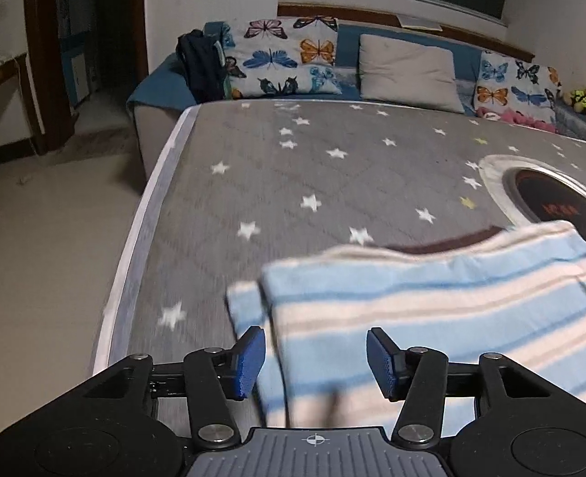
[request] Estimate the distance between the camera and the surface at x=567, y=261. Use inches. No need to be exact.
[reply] 12 in
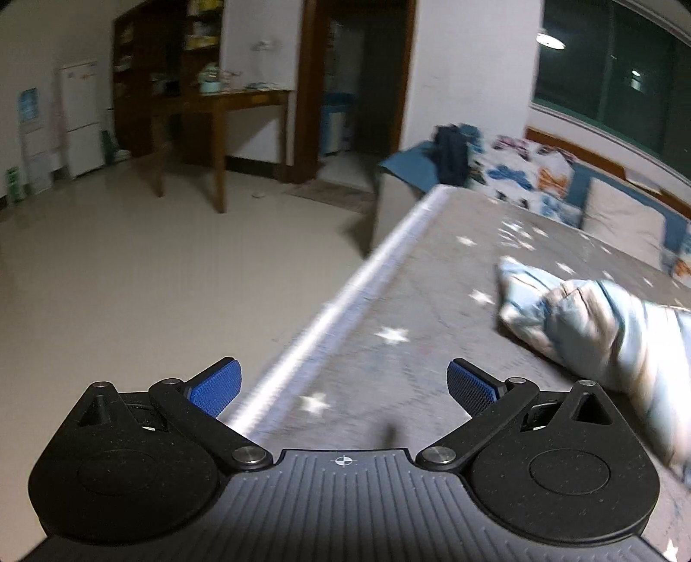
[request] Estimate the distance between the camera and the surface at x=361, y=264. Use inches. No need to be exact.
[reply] 64 in
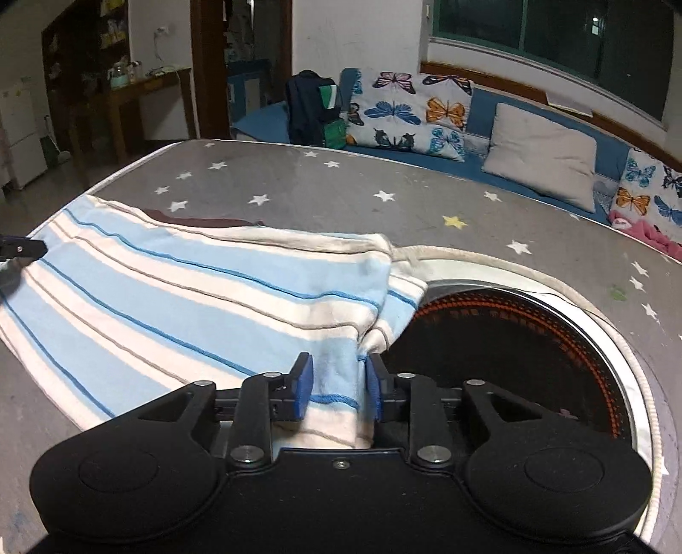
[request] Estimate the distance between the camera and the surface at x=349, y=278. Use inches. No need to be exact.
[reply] 8 in
